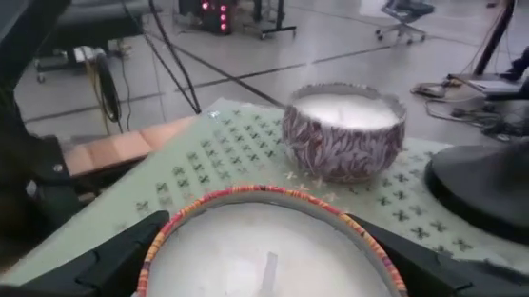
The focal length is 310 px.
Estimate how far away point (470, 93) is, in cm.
290.3
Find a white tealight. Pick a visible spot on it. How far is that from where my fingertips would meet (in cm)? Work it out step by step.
Where the fingertips would meet: at (255, 225), depth ~ 10.9 cm
White tealight: at (264, 277), depth ~ 7.5 cm
Forward = object depth - fingertip depth = 7.5 - 10.9 = -3.4 cm
Right of the fingertips ~ -0.1 cm
Down from the fingertips ~ 0.7 cm
Distance = sqrt(forward**2 + right**2 + down**2) = sqrt((-3.4)**2 + (-0.1)**2 + 0.7**2) = 3.5 cm
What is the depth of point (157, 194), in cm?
15.3
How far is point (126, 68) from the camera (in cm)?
328.0
